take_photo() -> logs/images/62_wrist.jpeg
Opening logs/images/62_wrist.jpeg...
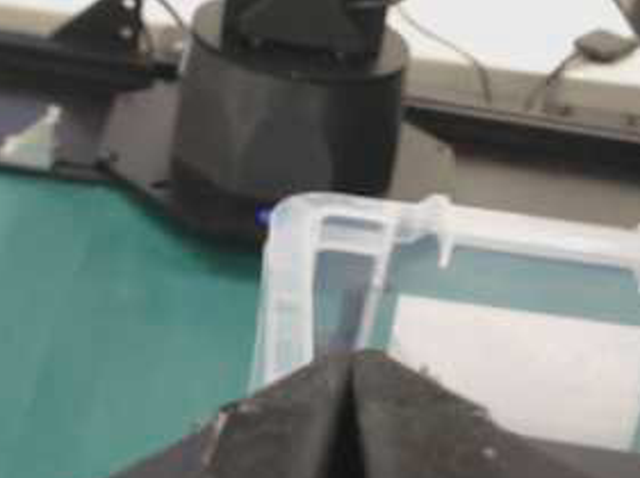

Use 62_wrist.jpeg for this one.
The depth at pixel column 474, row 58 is 45.0 inches.
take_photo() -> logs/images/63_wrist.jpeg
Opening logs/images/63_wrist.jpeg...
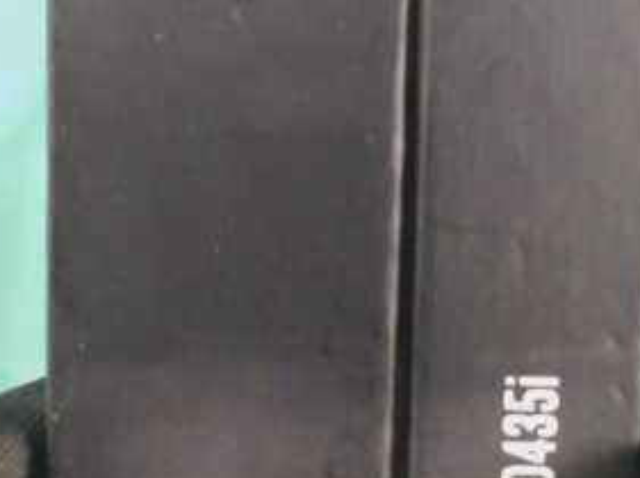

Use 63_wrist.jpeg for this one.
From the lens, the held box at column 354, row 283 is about 4.7 inches away.
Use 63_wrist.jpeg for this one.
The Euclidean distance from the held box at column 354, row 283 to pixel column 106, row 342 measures 0.8 inches.
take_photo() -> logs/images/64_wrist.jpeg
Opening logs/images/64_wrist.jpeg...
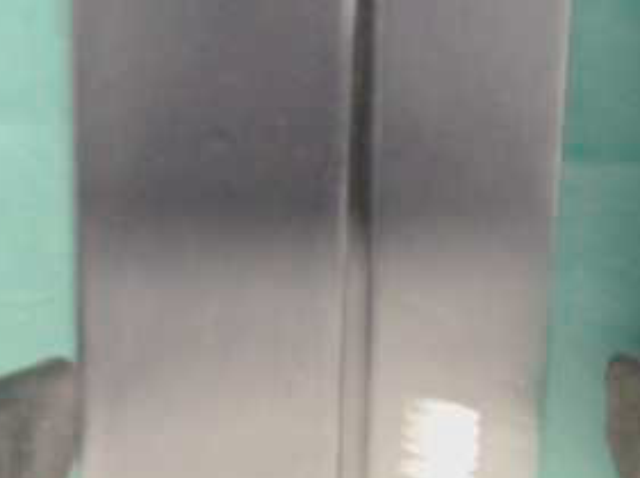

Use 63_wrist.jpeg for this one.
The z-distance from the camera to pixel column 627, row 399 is 4.7 inches.
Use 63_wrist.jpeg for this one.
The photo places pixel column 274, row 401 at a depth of 4.7 inches.
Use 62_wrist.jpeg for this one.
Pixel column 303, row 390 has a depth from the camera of 5.4 inches.
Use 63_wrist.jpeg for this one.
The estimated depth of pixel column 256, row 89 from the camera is 4.6 inches.
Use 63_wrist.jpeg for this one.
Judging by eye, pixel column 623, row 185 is 4.6 inches from the camera.
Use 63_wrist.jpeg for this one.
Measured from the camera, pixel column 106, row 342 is 4.7 inches away.
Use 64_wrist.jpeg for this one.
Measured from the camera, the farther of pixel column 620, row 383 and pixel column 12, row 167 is pixel column 12, row 167.
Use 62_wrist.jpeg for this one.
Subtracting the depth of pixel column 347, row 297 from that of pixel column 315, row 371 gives -14.1 inches.
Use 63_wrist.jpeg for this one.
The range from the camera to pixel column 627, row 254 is 4.6 inches.
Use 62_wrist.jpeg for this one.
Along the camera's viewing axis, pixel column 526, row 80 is 45.1 inches out.
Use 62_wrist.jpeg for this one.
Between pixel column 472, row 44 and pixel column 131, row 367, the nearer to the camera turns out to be pixel column 131, row 367.
